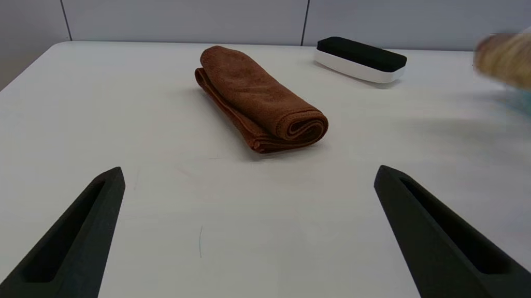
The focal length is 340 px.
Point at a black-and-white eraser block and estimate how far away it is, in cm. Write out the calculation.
Location: (359, 60)
Edge pixels: (317, 48), (403, 72)
Span in the image = √((403 - 317)² + (72 - 48)²) = 89 px
Actual span ≈ 13.8 cm
Distance = focal length · actual span / span in the image = 340 · 13.8 / 89 = 52.7 cm
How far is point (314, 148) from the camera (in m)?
0.356
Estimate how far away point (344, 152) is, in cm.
35.3
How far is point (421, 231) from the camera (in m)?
0.093
